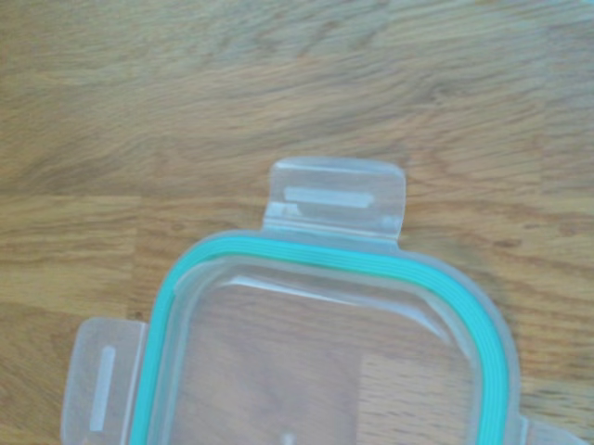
In this picture, how far from the camera is the lid located at [315, 352]? Measure in millimetres.
184
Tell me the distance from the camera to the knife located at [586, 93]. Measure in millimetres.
No knife visible
